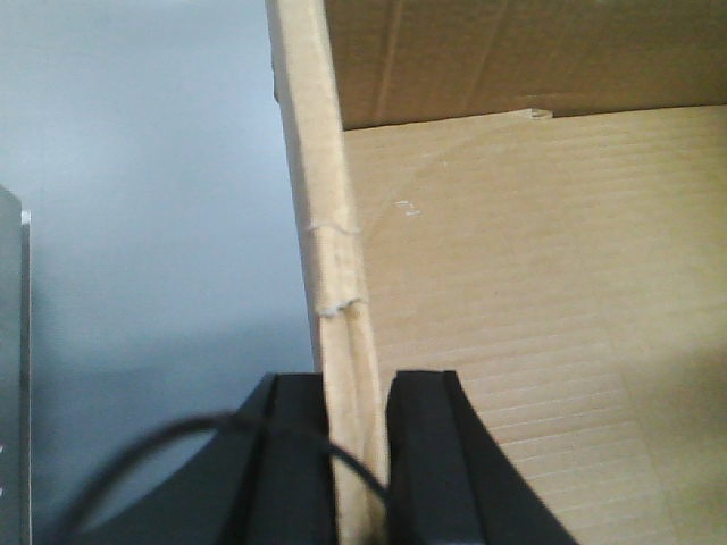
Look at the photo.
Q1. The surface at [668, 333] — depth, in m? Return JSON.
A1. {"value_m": 0.307}

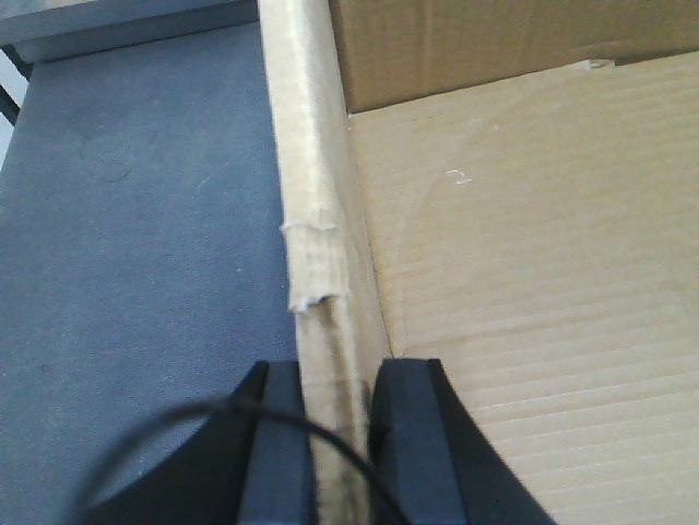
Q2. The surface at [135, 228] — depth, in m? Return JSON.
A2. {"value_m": 0.604}

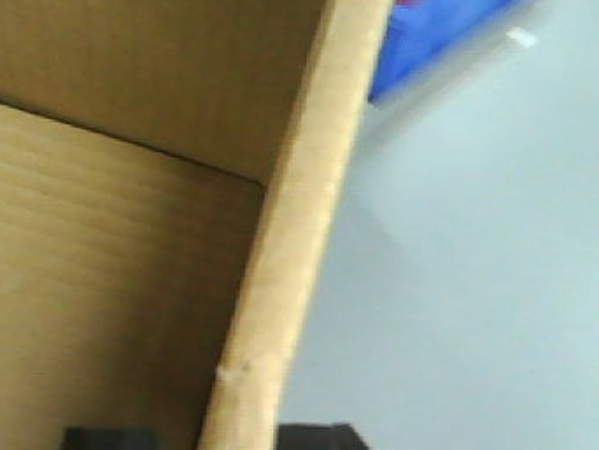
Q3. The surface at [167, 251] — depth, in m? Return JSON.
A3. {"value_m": 0.312}

